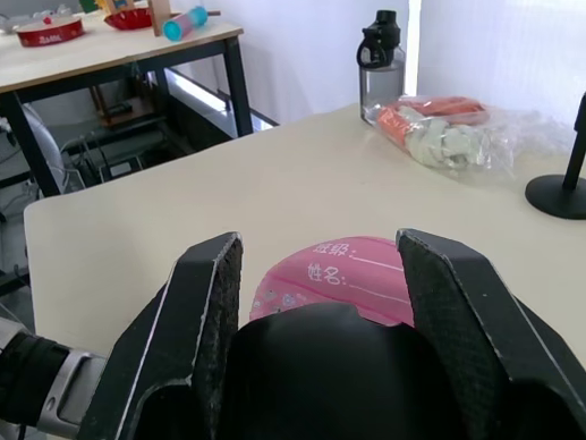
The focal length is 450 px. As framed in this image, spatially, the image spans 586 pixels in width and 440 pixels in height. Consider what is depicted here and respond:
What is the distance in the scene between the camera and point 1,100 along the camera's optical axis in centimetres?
125.9

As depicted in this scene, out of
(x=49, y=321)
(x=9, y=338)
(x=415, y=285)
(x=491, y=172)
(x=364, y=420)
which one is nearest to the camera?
(x=364, y=420)

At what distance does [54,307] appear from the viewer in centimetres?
52.7

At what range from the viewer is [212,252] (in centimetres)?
7.9

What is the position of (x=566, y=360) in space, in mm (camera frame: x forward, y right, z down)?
(59, 36, 18)

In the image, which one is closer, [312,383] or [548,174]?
[312,383]

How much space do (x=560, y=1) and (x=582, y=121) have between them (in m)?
0.258

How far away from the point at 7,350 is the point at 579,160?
26.25 inches

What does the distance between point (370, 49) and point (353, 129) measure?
0.492 feet

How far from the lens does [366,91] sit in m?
0.846

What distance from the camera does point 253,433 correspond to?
2.54 inches

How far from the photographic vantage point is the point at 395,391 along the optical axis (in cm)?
6.8

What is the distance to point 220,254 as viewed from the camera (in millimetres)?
78

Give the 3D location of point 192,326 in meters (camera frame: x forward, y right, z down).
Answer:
(0.062, -0.014, 0.015)

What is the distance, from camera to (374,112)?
841 mm

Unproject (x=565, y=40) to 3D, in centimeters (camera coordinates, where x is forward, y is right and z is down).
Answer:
(70.6, 43.0, -28.4)

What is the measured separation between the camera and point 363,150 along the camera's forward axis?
79.6cm

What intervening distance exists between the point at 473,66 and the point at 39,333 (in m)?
0.857

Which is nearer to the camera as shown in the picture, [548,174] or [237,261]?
[237,261]

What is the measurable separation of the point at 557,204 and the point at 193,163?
23.22 inches

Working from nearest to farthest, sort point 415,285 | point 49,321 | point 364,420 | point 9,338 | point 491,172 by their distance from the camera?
1. point 364,420
2. point 415,285
3. point 9,338
4. point 49,321
5. point 491,172

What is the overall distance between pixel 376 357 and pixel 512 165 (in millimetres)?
694

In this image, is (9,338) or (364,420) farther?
(9,338)
